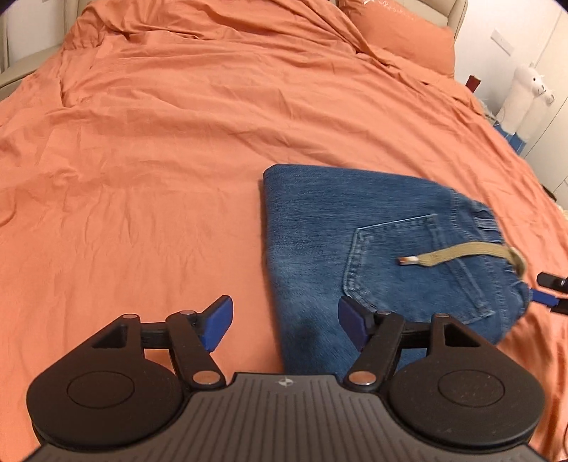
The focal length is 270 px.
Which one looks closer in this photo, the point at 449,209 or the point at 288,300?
the point at 288,300

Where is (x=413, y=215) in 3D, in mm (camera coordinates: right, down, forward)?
(146, -23, 274)

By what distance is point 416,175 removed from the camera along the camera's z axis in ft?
1.209

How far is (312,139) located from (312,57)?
370 millimetres

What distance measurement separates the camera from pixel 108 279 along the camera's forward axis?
0.624 feet

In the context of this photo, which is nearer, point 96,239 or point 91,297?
point 91,297

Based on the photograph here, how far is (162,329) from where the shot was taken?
0.285 feet

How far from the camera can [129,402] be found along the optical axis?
4.4 cm

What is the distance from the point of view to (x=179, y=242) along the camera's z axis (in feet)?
0.735

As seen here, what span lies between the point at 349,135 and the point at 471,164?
0.313m

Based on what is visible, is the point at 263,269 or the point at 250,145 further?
the point at 250,145

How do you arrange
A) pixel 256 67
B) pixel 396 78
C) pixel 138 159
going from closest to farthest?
pixel 138 159 → pixel 256 67 → pixel 396 78

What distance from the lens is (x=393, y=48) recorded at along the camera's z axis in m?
0.783

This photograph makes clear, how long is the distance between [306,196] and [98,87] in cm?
42.1

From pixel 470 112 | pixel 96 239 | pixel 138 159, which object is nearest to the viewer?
pixel 96 239

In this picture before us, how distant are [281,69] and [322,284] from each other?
0.461m

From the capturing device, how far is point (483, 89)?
130.5 cm

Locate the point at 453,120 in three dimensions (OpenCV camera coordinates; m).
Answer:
(0.460, -0.315, 0.562)

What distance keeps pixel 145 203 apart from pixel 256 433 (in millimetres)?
246

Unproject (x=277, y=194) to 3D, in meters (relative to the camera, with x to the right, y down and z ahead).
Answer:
(-0.007, -0.043, 0.265)

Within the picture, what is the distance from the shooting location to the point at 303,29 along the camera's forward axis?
618 mm

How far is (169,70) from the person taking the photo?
15.16 inches

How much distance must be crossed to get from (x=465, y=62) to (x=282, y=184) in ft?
5.850
